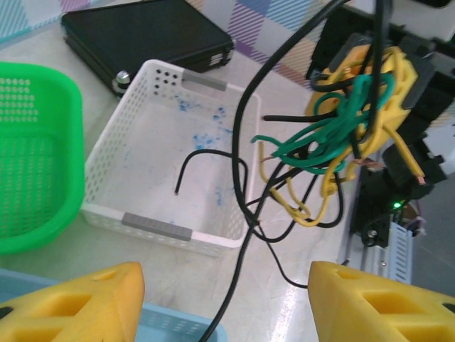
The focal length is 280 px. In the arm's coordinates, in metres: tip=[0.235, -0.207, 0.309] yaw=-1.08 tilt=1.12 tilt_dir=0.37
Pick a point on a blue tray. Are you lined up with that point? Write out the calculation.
Blue tray: pixel (161, 324)
Going straight down, the gripper lands: below the picture
Gap right in the picture ≈ -0.005 m
Gap up in the picture ≈ 0.024 m
Picture right, in the arm's axes = (cos(yaw), sin(yaw)) = (cos(-1.08), sin(-1.08)) = (0.471, -0.882)
Picture up, in the arm's axes = (-sin(yaw), cos(yaw)) = (0.882, 0.471)
Move = gap right · picture right + gap up · picture up = -0.005 · (0.471, -0.882) + 0.024 · (0.882, 0.471) = (0.019, 0.016) m
Target = tip + move = (0.235, -0.207) + (0.019, 0.016) = (0.254, -0.191) m
Distance to move = √(0.019² + 0.016²) = 0.025 m
Lined up (within 0.02 m)? 0.025 ≥ 0.02, so no
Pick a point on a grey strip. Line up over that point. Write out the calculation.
Grey strip: pixel (144, 224)
Going straight down, the gripper lands: below the picture
Gap right in the picture ≈ -0.039 m
Gap up in the picture ≈ 0.115 m
Picture right, in the arm's axes = (cos(yaw), sin(yaw)) = (cos(-1.08), sin(-1.08)) = (0.471, -0.882)
Picture up, in the arm's axes = (-sin(yaw), cos(yaw)) = (0.882, 0.471)
Move = gap right · picture right + gap up · picture up = -0.039 · (0.471, -0.882) + 0.115 · (0.882, 0.471) = (0.083, 0.089) m
Target = tip + move = (0.235, -0.207) + (0.083, 0.089) = (0.318, -0.118) m
Distance to move = √(0.083² + 0.089²) = 0.122 m
Lined up already (within 0.02 m)? 0.122 ≥ 0.02, so no
